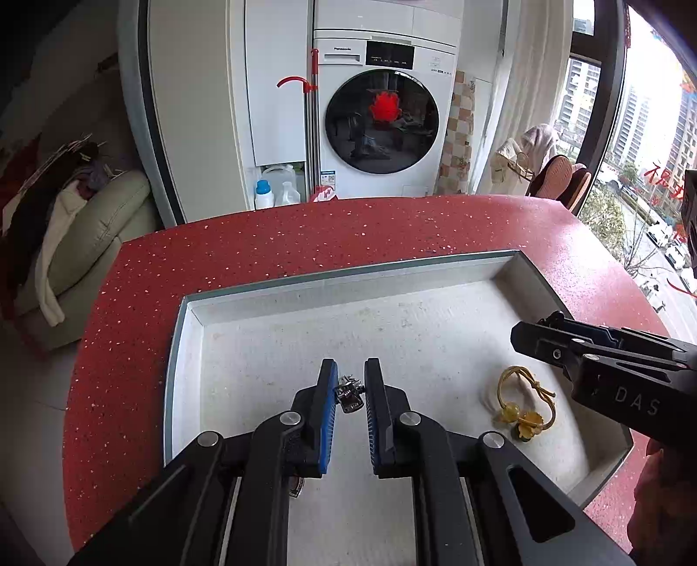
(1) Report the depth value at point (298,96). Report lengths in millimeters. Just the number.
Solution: 835
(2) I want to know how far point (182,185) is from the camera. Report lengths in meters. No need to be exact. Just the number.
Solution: 0.73
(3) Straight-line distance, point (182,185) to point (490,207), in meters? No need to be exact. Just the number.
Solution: 0.91
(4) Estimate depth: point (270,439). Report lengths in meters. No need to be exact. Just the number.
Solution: 0.06
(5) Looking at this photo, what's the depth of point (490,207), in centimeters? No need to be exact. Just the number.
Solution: 34
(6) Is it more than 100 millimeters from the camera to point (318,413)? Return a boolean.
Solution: False
